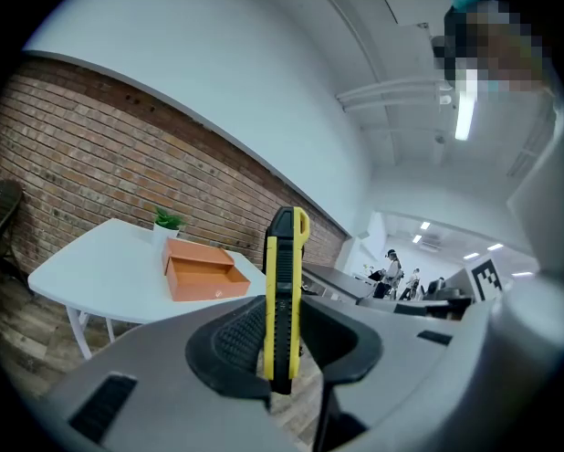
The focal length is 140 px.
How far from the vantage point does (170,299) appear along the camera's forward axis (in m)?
0.266

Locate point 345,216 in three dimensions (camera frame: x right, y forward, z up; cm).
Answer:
(99.8, 204.9, 14.6)

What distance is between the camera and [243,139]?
31.80 inches

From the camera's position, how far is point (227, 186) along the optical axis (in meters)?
0.950

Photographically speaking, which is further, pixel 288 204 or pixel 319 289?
pixel 319 289

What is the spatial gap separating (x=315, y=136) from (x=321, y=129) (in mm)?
161

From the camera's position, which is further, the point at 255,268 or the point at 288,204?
the point at 288,204

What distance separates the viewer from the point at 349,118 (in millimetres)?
1591

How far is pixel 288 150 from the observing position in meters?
1.069

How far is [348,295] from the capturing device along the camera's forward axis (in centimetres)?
98.8

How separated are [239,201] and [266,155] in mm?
399

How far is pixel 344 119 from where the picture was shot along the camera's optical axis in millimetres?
1518

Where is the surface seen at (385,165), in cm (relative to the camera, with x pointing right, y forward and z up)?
(223.2, 242.2, 131.3)

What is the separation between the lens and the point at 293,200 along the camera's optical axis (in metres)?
1.412

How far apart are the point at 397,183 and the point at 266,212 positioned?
265.8 cm

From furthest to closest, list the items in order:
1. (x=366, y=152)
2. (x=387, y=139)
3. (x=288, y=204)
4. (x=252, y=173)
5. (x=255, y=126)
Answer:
(x=366, y=152) → (x=387, y=139) → (x=288, y=204) → (x=252, y=173) → (x=255, y=126)

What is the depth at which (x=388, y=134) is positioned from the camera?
172.1cm

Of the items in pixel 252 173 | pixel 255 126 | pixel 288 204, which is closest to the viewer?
pixel 255 126

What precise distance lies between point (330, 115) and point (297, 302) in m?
1.923

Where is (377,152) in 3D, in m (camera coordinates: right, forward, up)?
(1.894, 2.228, 1.484)

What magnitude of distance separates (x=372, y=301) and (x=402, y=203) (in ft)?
9.287

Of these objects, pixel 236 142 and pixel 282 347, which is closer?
pixel 282 347

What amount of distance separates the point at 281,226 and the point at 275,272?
3.7 centimetres
